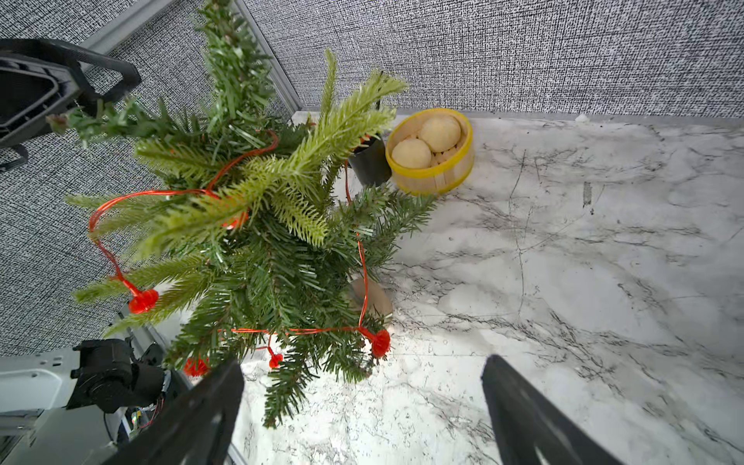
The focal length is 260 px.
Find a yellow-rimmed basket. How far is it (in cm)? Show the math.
Position in the image: (435, 179)
Endpoints: (386, 155), (472, 148)
Span in the image = √((472 − 386)² + (155 − 148)²) = 86 px
True span ≈ 15.9 cm
Depth = focal length × true span / span in the image = 260 × 15.9 / 86 = 48.1 cm
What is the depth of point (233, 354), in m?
0.213
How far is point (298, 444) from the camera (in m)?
0.367
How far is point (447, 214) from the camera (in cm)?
47.3
